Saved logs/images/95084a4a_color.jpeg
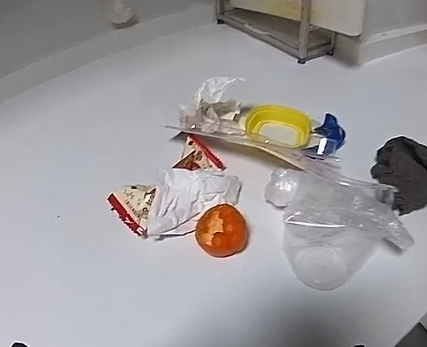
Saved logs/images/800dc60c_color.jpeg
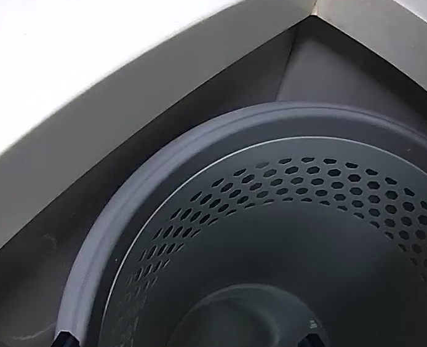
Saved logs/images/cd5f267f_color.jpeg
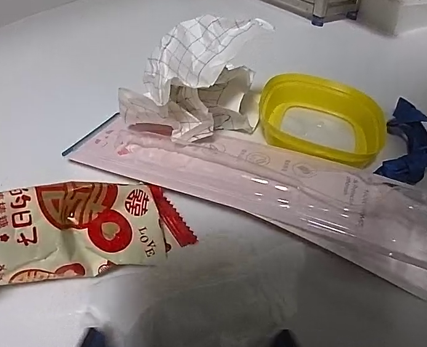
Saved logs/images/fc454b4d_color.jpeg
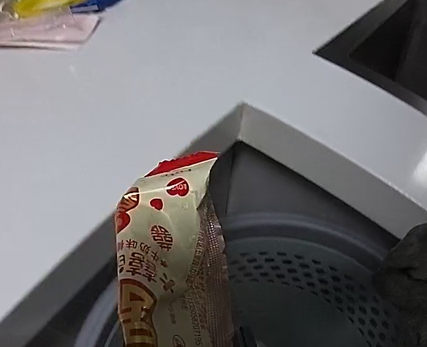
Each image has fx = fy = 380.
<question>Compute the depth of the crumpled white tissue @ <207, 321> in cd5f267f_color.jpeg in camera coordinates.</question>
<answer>approx. 123mm</answer>
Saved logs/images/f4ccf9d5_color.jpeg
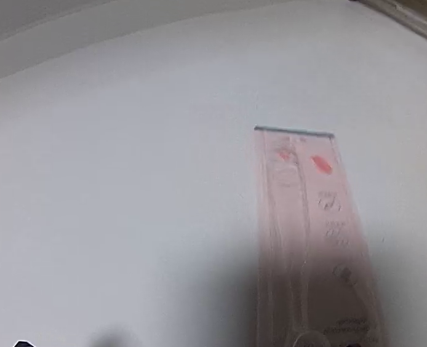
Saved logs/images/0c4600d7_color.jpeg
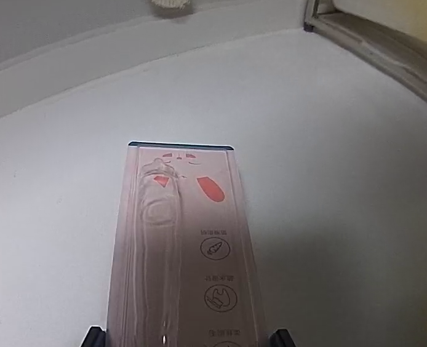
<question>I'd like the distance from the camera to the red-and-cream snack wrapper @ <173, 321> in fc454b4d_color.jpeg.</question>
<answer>approx. 100mm</answer>
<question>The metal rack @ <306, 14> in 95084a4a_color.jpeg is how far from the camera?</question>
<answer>approx. 507mm</answer>
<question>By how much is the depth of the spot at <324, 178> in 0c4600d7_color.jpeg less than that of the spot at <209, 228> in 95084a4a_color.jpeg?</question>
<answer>57mm</answer>
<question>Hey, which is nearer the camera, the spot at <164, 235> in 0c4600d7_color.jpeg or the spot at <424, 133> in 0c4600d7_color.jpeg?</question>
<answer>the spot at <164, 235> in 0c4600d7_color.jpeg</answer>
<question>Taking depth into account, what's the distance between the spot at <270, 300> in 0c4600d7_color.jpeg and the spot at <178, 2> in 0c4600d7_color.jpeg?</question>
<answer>approx. 263mm</answer>
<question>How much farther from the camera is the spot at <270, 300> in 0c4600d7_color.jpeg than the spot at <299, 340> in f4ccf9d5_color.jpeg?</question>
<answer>35mm</answer>
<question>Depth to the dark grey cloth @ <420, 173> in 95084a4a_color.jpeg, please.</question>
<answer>approx. 332mm</answer>
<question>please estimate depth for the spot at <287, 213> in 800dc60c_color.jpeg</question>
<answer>approx. 268mm</answer>
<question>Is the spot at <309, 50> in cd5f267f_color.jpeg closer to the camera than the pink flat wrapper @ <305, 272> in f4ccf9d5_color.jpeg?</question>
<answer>nope</answer>
